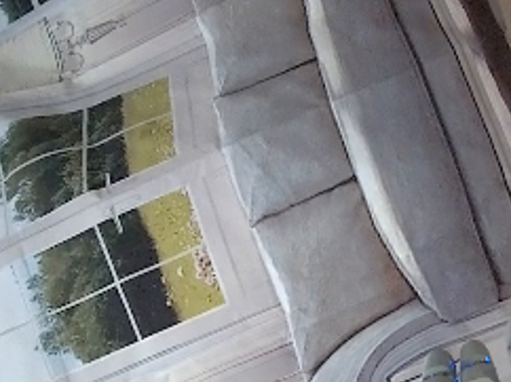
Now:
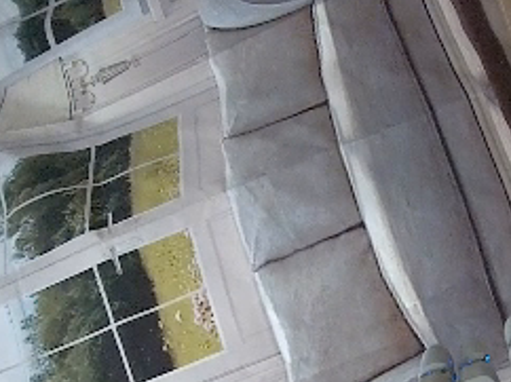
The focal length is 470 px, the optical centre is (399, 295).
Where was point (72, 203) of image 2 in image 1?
[69, 165]
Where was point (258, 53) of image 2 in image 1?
[245, 11]
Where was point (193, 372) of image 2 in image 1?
[197, 325]
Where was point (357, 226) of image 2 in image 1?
[350, 180]
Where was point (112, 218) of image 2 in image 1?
[110, 178]
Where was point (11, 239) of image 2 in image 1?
[10, 202]
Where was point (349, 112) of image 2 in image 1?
[338, 69]
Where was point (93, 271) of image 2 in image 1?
[94, 230]
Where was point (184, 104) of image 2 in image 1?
[173, 63]
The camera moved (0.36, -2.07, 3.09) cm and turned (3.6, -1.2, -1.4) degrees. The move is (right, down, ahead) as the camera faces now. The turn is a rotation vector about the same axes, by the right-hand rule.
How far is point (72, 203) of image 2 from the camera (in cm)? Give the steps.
In image 1: (69, 165)
Lens distortion: small, but non-square pixels can throw off triangulation
Depth ≈ 62.4 cm
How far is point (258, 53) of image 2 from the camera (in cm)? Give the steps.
In image 1: (245, 11)
Lens distortion: small, but non-square pixels can throw off triangulation
Depth ≈ 67.8 cm
